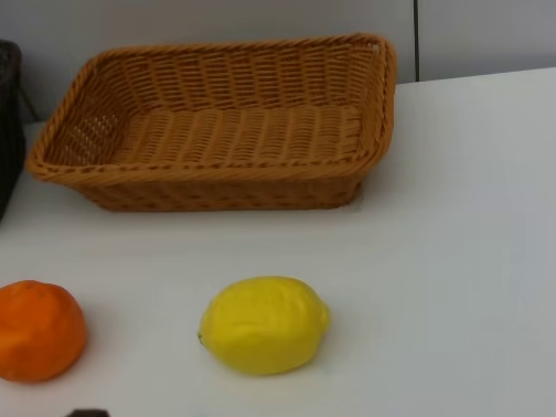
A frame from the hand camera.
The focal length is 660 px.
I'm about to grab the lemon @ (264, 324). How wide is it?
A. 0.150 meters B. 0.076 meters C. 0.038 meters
B. 0.076 meters
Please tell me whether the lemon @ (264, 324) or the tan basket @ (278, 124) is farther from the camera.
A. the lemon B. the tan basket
B. the tan basket
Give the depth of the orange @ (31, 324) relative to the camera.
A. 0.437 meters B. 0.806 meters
A. 0.437 meters
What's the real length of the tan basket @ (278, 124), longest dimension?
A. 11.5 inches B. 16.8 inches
A. 11.5 inches
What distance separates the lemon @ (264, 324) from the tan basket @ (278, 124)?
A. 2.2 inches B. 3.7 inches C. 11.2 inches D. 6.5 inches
C. 11.2 inches
